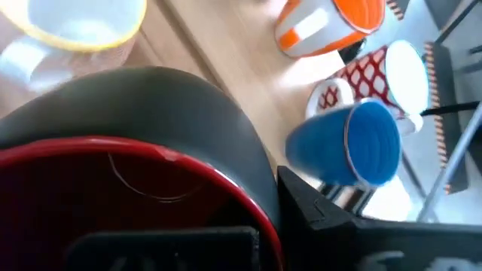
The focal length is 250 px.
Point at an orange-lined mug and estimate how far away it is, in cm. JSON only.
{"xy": [321, 25], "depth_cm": 26.1}
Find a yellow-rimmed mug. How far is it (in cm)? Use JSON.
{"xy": [68, 38], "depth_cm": 16.9}
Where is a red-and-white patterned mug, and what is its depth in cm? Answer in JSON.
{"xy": [385, 76], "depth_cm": 24.8}
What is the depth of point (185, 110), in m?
0.072
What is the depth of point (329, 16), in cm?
25.0
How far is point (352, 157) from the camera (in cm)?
27.0
